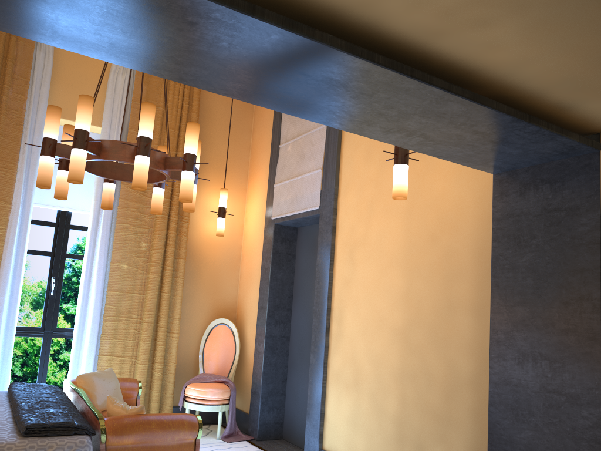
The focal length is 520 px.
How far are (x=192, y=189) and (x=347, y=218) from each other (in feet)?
4.77

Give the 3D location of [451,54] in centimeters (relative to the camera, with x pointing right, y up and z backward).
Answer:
(51, 62, -178)

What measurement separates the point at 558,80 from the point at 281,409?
4.23 meters

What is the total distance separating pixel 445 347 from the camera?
3.26 metres

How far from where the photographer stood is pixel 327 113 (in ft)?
7.01

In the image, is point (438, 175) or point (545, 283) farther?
point (438, 175)

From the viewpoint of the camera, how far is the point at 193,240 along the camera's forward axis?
576cm

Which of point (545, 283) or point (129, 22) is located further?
point (545, 283)

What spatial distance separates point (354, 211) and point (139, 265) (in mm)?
2371

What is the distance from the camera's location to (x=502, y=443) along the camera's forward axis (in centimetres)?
259

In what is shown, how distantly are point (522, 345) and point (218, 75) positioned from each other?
1.91 meters

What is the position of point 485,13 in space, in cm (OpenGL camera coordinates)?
(54, 65, -153)

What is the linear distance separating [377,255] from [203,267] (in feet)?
8.16

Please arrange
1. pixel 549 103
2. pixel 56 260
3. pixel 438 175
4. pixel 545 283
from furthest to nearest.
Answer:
pixel 56 260, pixel 438 175, pixel 545 283, pixel 549 103

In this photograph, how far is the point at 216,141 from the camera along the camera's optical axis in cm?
600

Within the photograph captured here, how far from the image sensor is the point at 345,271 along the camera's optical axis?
4.27 metres

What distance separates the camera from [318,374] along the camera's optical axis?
4.34 m

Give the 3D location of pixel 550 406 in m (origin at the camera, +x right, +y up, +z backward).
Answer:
(1.15, -0.78, -2.40)

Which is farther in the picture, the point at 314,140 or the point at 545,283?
the point at 314,140

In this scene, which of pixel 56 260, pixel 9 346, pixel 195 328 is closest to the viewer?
pixel 9 346

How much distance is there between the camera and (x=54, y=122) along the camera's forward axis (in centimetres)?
332

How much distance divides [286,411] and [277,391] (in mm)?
221

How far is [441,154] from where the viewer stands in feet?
8.45
